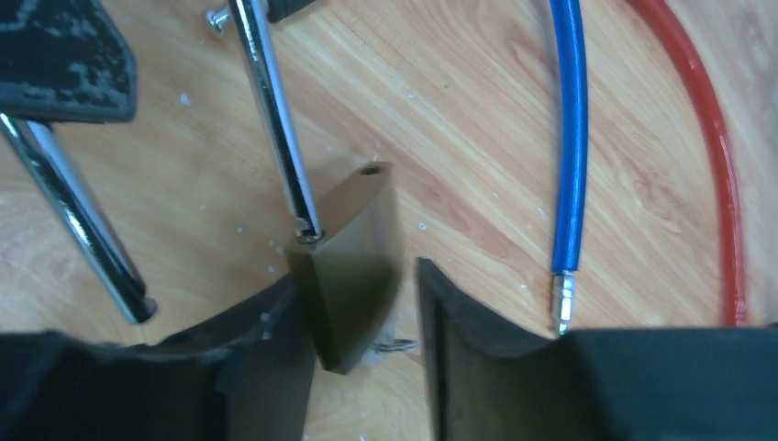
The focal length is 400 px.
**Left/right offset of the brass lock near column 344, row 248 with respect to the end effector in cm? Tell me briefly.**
Looks like 0.5 cm left.

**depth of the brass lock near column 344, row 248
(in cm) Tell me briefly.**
10.7 cm.

